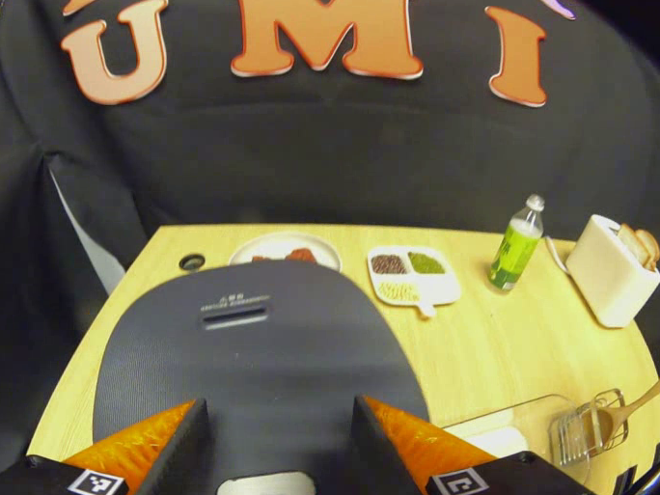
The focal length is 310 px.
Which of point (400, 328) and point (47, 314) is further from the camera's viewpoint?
point (47, 314)

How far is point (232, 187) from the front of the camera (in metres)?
0.705

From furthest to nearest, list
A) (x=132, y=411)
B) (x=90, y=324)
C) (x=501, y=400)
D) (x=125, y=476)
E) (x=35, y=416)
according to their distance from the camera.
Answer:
(x=90, y=324) > (x=35, y=416) > (x=501, y=400) > (x=132, y=411) > (x=125, y=476)

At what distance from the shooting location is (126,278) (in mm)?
557

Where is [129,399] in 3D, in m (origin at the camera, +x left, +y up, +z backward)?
(0.124, -0.109, -0.142)

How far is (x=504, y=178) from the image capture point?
1.983 ft

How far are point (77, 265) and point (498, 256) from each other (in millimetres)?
1271

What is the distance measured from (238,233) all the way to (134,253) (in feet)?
1.875

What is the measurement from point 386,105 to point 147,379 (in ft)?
2.010

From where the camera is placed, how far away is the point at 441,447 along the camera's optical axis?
0.295 ft

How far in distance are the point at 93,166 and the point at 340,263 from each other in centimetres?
79.9

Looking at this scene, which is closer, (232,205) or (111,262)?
(232,205)

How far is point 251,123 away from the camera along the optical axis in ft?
1.919

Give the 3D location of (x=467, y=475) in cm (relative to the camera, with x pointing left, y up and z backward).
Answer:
(-4.9, -7.8, -6.5)

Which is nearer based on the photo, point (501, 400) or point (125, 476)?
point (125, 476)

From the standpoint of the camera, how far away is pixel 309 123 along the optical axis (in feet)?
1.905

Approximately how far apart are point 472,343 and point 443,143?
443mm

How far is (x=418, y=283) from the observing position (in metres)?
0.550

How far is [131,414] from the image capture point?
0.438 ft

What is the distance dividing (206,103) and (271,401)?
63.9 cm

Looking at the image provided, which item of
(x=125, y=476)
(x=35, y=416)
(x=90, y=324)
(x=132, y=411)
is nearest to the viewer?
(x=125, y=476)

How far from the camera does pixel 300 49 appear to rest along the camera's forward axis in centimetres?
46.0

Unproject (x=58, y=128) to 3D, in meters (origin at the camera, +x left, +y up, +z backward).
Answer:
(0.752, 0.432, -0.571)
